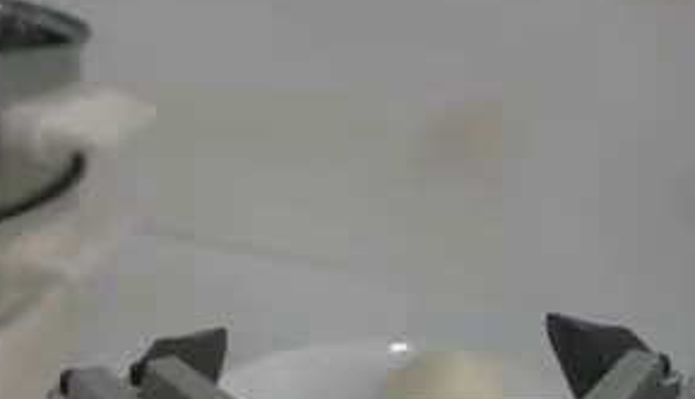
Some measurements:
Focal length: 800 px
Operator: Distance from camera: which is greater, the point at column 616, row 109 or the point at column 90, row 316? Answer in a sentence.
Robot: The point at column 616, row 109 is the farther one.
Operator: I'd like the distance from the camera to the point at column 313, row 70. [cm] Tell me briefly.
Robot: Approximately 67.0cm.
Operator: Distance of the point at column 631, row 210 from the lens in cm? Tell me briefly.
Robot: 68.1cm, roughly.
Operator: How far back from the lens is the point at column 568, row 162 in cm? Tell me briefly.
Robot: Looks like 67.4cm.
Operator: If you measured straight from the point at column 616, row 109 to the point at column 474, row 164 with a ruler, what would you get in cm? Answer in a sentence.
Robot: The distance is about 12.7cm.
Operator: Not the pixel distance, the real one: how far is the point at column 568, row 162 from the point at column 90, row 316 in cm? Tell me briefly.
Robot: roughly 40.2cm
